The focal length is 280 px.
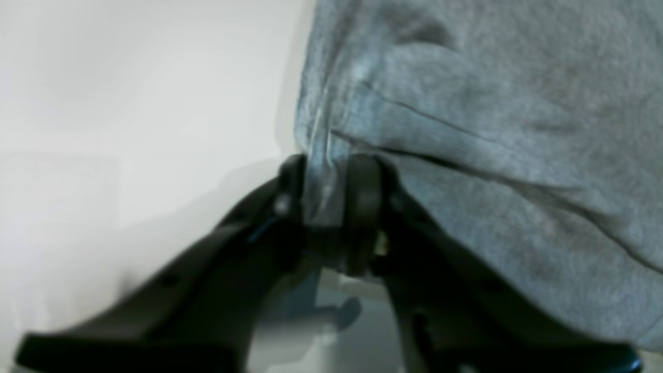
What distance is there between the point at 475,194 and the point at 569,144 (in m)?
0.060

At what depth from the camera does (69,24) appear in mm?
97

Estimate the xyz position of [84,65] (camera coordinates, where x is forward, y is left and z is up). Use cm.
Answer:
(9.9, 9.0, 4.4)

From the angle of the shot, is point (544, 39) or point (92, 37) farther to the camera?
point (544, 39)

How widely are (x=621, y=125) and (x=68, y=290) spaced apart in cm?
27.3

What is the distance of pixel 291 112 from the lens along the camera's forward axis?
11.5cm

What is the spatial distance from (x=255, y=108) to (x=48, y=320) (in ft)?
0.365

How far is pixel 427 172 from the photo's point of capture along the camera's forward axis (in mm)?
129

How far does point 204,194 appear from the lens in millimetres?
112

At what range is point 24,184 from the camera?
0.097 meters

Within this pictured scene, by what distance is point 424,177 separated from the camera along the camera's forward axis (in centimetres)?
12.9

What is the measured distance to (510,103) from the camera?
5.31 inches

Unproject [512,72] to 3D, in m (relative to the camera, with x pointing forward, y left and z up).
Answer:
(0.137, -0.086, 0.057)

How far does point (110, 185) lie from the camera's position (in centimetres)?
10.4

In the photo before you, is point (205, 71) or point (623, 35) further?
point (623, 35)

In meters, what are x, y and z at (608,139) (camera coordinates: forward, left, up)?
(0.151, -0.148, 0.027)

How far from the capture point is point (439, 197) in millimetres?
130

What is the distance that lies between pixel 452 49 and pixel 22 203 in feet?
0.598

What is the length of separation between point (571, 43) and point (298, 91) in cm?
14.6

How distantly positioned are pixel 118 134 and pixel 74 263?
0.051 metres
